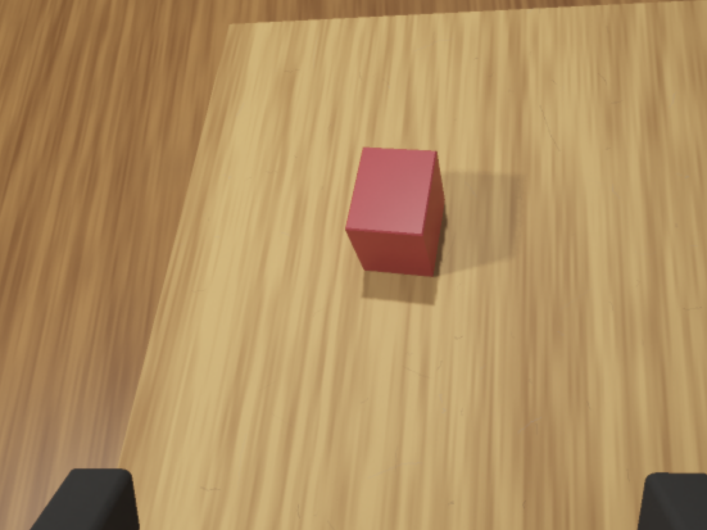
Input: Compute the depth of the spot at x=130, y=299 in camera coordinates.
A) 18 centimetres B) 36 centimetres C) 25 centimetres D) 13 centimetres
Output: B) 36 centimetres
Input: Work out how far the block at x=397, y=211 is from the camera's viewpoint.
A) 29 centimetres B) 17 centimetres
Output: A) 29 centimetres
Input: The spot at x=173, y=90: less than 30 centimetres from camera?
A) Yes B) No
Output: B) No
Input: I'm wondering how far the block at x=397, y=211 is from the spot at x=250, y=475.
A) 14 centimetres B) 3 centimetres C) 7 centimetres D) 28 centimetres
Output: A) 14 centimetres
